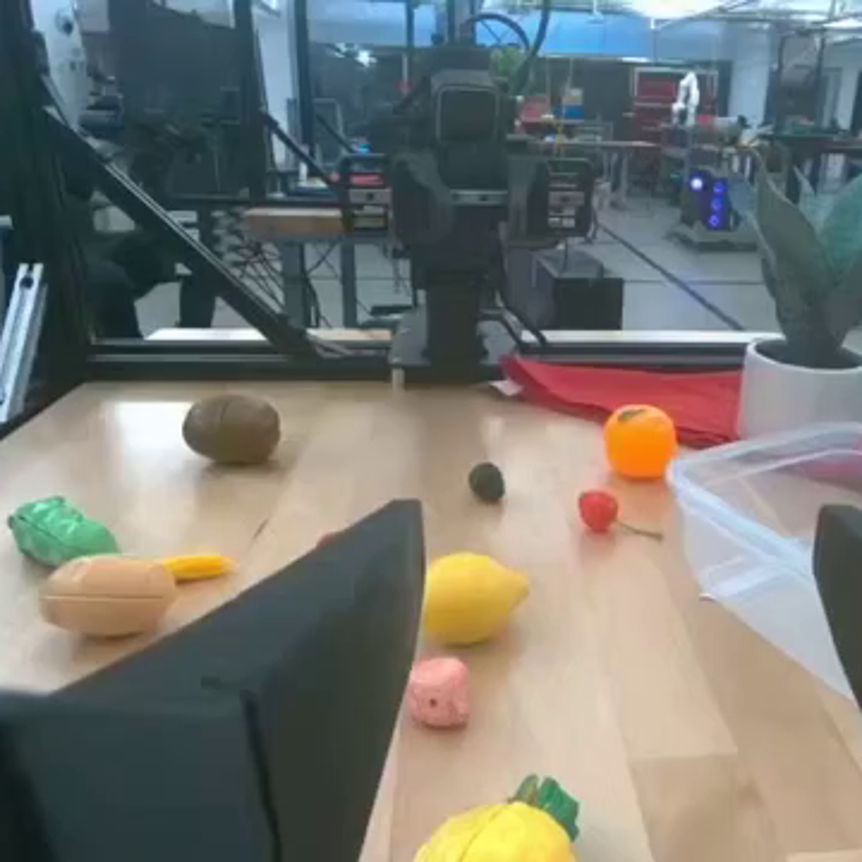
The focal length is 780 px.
1. Moving straight at a fixed speed, which of the yellow toy pineapple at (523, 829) or the red berry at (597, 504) would take the camera more seconds to touch?
The red berry
2. In a camera coordinate system whose z axis points into the scene, would the yellow toy pineapple sit at a lower z than the red berry?
Yes
3. If the image were rotated 180 degrees, which side would the red berry be on, left or right?
Left
4. Using screen coordinates where y increases downward, is the dy needed to move a cursor from the yellow toy pineapple to the red berry positive or negative?
Negative
5. Would turning the camera left swing it toward or away from the red berry?
Away from
